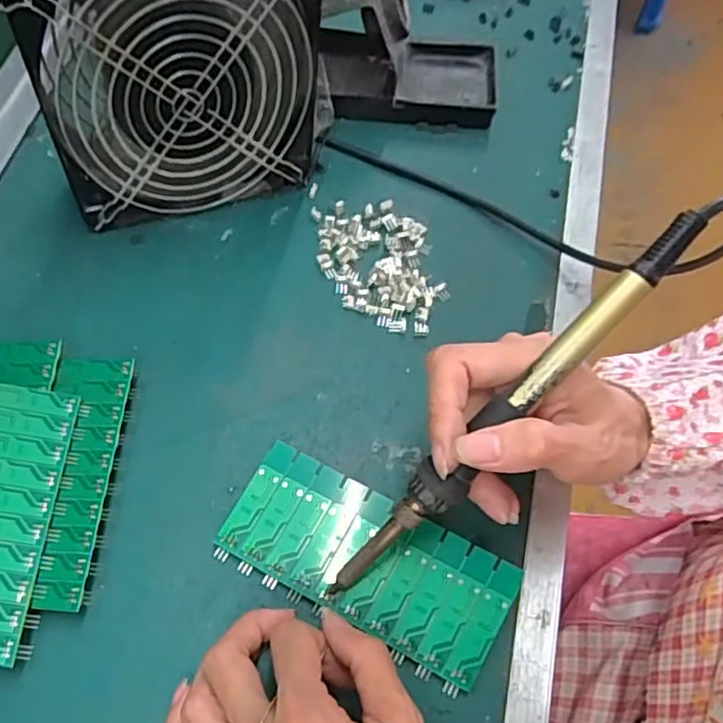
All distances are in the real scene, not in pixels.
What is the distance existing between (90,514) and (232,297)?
159mm

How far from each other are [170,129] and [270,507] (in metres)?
0.218

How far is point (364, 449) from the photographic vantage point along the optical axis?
0.334m

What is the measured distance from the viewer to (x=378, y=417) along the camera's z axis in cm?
34.8

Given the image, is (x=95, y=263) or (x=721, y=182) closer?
(x=95, y=263)

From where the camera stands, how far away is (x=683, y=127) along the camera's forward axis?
183.1 cm

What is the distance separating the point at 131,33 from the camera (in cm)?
31.6

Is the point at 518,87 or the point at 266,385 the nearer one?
the point at 266,385

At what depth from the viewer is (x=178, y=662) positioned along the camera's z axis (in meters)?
0.258

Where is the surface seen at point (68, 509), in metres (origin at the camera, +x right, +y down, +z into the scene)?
(-0.147, 0.073, 0.279)

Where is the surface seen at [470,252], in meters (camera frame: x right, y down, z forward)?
(0.063, -0.062, 0.422)

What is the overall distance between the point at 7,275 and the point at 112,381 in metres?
0.115

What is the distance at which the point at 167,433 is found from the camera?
320 mm

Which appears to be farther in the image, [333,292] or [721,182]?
[721,182]

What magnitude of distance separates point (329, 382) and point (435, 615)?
0.467ft

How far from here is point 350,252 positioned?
0.404m

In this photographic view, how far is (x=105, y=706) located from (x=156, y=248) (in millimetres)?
271

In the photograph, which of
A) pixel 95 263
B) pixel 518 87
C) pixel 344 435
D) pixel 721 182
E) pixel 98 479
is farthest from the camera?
pixel 721 182

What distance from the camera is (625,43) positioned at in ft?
6.420

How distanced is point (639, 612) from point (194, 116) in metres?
0.393

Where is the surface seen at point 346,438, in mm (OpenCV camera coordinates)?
(-11, 45, 337)

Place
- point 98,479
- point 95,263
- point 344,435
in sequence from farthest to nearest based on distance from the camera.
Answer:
point 95,263 > point 344,435 > point 98,479

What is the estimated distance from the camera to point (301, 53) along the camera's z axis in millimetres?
367
